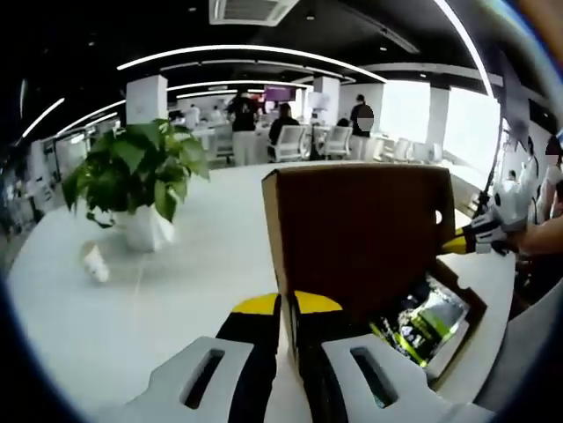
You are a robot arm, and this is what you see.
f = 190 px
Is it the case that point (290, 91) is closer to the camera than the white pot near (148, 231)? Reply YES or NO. NO
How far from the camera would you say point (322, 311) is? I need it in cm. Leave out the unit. 8.4
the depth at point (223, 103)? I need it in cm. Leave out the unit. 544.1
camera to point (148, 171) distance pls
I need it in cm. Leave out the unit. 27.4
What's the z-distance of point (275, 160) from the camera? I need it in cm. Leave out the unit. 268.4
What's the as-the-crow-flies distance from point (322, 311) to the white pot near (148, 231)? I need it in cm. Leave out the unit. 41.6
